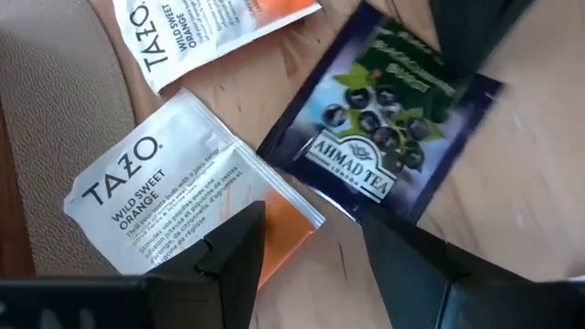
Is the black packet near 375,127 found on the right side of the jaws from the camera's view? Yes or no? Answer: yes
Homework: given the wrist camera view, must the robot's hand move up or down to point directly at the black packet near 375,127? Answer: up
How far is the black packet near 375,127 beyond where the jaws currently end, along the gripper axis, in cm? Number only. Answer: 1.6
